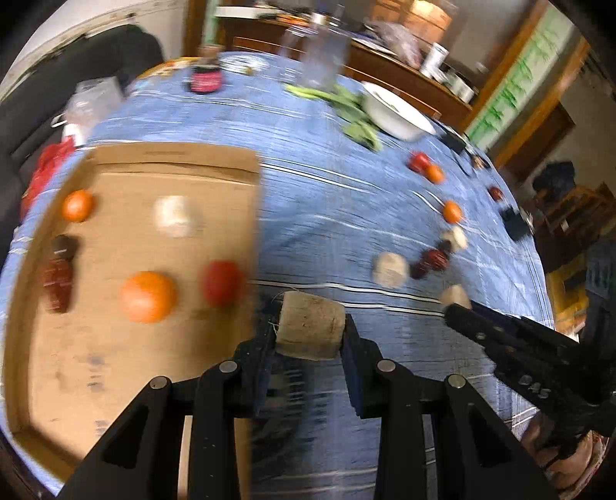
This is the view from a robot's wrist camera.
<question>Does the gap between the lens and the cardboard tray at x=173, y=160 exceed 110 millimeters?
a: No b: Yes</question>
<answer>b</answer>
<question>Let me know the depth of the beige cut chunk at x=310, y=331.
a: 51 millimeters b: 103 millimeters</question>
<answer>b</answer>
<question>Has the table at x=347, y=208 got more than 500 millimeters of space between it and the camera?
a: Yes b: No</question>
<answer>b</answer>
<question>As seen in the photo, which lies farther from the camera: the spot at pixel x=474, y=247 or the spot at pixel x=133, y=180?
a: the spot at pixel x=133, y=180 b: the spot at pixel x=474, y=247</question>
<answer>b</answer>
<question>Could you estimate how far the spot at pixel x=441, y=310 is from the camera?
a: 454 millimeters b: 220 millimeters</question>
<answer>b</answer>
